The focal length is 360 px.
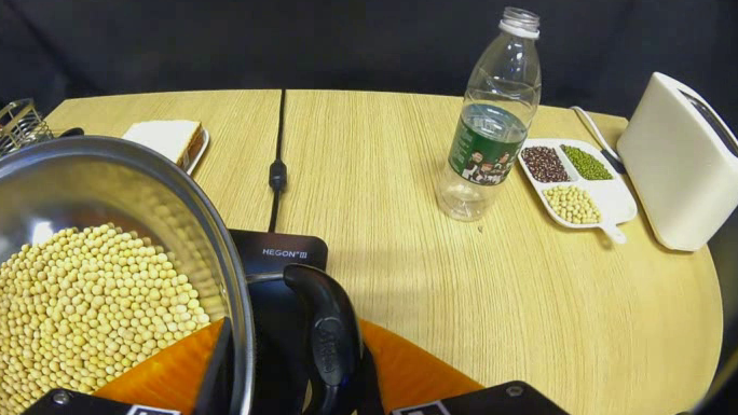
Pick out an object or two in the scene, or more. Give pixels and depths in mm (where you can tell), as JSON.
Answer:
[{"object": "tabletop", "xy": [540, 306], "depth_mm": 294}, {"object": "black induction cooktop", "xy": [281, 257]}, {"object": "sandwich", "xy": [171, 140]}, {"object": "water bottle", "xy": [496, 111]}, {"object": "black cable", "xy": [277, 143]}, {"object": "white toaster", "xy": [683, 161]}]

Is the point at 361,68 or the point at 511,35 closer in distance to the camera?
the point at 511,35

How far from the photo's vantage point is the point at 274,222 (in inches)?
13.28

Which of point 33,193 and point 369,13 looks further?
point 369,13

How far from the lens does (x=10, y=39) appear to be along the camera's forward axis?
1.110ft

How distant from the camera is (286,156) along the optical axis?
0.41 meters

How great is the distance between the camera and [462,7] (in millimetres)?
484

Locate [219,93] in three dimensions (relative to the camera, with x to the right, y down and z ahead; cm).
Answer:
(-23.5, -21.6, 51.6)

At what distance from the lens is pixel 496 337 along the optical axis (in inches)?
10.70

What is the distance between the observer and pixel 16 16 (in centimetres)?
31.3

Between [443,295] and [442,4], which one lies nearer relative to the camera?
[443,295]

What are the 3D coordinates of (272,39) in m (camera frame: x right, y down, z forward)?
(-0.143, -0.316, 0.511)

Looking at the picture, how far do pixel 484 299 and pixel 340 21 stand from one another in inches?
19.20

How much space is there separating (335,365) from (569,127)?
1.966 feet

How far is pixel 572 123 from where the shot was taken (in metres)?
0.55

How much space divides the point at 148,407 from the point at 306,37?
1.930ft

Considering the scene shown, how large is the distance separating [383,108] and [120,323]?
46.1 centimetres

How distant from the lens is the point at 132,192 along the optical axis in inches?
6.46
